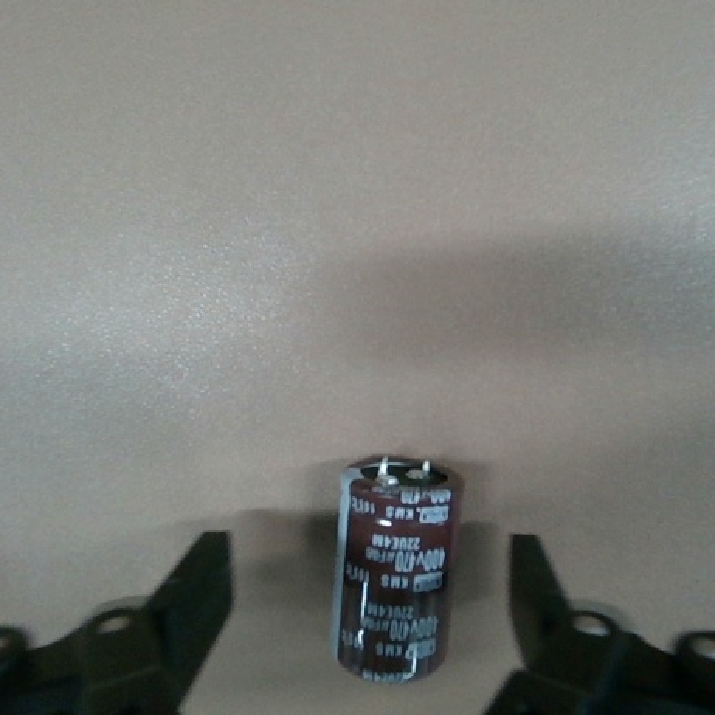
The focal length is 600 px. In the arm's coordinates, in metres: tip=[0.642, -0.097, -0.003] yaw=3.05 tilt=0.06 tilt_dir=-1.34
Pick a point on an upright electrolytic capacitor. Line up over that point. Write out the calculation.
Upright electrolytic capacitor: pixel (397, 574)
Going straight down, the gripper lands at: (368, 576)
Error right in the picture ≈ 0.009 m
Error up in the picture ≈ 0.012 m
Picture right, in the arm's axes = (cos(yaw), sin(yaw)) = (cos(3.05), sin(3.05)) = (-0.996, 0.091)
Picture up, in the arm's axes = (-sin(yaw), cos(yaw)) = (-0.091, -0.996)
Move = error right × picture right + error up × picture up = 0.009 × (-0.996, 0.091) + 0.012 × (-0.091, -0.996) = (-0.010, -0.011) m
New position = tip + move = (0.642, -0.097) + (-0.010, -0.011) = (0.632, -0.108) m
Length of the move = √((-0.010)² + (-0.011)²) = 0.015 m
Lined up before moving (within 0.02 m)? 0.015 < 0.02, so yes
